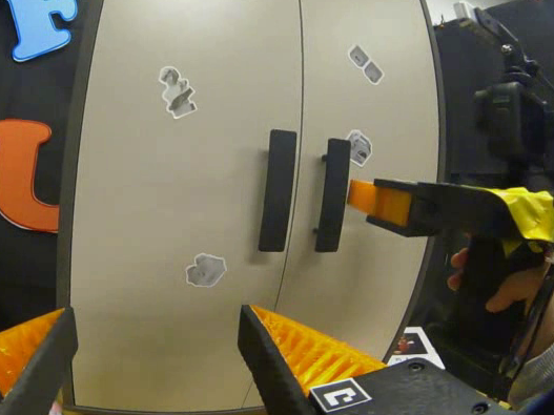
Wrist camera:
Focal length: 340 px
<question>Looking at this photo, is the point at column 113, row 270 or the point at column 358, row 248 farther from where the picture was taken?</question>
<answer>The point at column 358, row 248</answer>
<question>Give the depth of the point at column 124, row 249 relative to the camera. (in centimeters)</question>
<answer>31.3 centimeters</answer>
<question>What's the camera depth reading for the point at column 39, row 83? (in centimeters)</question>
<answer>55.5 centimeters</answer>
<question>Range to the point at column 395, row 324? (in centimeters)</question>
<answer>47.3 centimeters</answer>
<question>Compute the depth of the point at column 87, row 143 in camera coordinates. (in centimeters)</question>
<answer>28.0 centimeters</answer>
